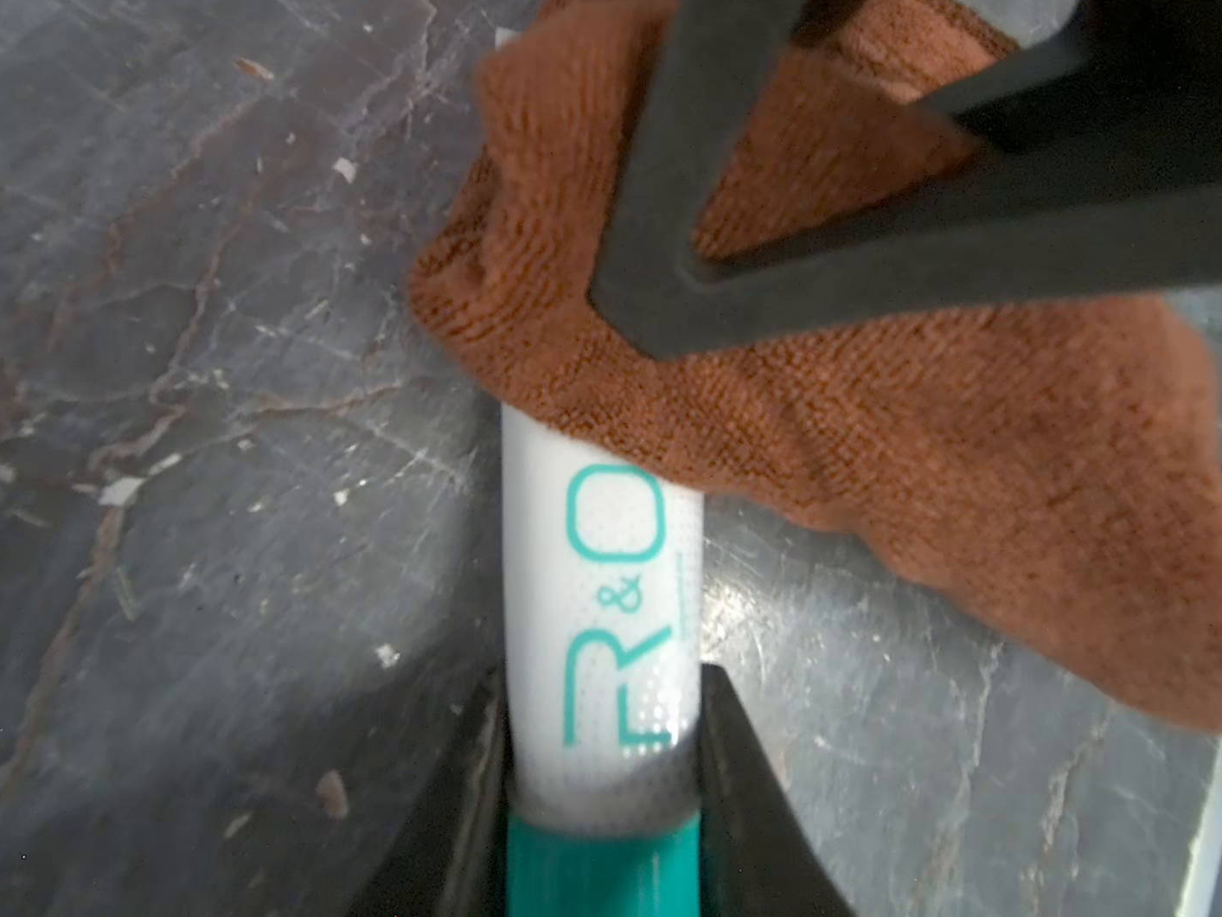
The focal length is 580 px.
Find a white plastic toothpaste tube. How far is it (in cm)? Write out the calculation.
Position in the image: (600, 527)
Edges: (506, 663), (699, 663)
Span in pixels = 699 - 506 = 193 px
Physical span ≈ 2.7 cm
Depth = focal length × physical span / span in pixels = 580 × 2.7 / 193 = 8.1 cm
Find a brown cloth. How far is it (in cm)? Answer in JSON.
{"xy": [1003, 440], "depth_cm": 7.6}
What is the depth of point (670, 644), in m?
0.079
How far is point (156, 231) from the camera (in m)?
0.101
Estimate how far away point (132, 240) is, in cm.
9.9
